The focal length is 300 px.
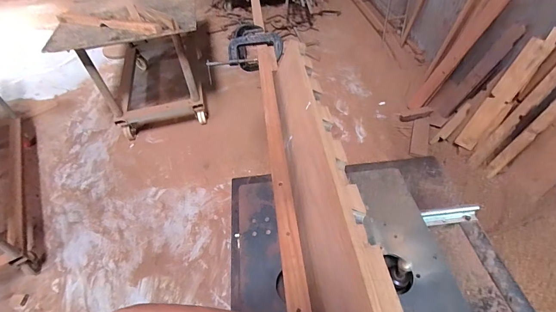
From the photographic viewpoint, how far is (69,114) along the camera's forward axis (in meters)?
2.278

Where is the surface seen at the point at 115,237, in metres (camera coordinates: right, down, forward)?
(-0.829, 0.414, 1.516)

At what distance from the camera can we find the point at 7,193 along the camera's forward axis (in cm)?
171.5

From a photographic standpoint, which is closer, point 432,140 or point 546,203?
point 546,203

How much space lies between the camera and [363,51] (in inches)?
100.95

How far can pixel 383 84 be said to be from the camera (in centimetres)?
224.8

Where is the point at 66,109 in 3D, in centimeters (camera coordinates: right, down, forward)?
(-163.1, -36.0, 229.2)

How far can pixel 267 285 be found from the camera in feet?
1.846

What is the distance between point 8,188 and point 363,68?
251.9cm

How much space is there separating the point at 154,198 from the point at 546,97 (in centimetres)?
205.2

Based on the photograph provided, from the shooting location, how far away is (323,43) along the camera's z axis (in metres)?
2.722

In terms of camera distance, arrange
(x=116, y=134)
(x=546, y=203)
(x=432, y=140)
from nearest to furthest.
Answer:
1. (x=546, y=203)
2. (x=432, y=140)
3. (x=116, y=134)

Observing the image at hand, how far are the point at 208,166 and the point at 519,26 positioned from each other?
187.3 cm

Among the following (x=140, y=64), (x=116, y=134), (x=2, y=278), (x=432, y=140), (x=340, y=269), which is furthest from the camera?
(x=140, y=64)

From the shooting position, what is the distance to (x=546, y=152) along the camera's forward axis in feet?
4.600

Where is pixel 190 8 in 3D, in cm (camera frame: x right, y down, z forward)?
(-48.8, -82.1, 165.6)

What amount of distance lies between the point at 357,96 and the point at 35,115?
2.368 m

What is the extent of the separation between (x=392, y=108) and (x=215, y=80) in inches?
54.37

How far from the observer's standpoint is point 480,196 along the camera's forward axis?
1.500m

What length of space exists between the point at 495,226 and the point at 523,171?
0.345m

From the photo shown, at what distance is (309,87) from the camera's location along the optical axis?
2.348 ft

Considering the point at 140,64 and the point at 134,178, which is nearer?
the point at 134,178

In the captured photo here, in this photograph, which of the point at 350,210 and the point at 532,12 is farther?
the point at 532,12
